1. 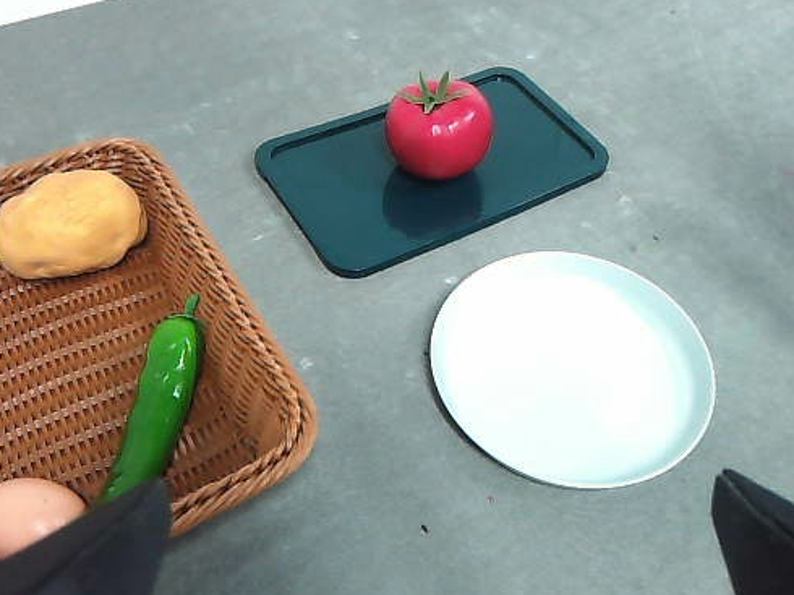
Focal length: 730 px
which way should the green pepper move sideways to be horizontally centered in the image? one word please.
right

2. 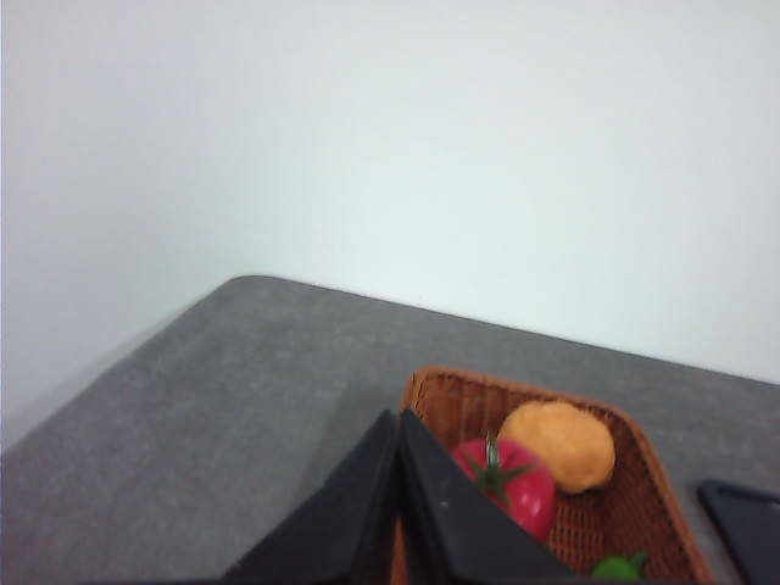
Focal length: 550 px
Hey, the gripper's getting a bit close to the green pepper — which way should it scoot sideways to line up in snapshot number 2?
right

